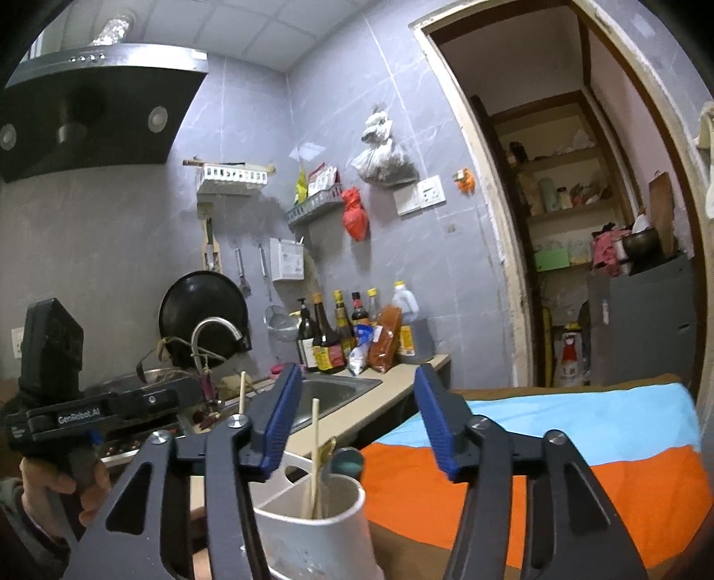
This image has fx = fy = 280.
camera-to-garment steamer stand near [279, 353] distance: Not found
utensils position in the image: [317, 450]
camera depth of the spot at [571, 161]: 52.1 inches
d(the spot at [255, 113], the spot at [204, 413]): 49.0 inches
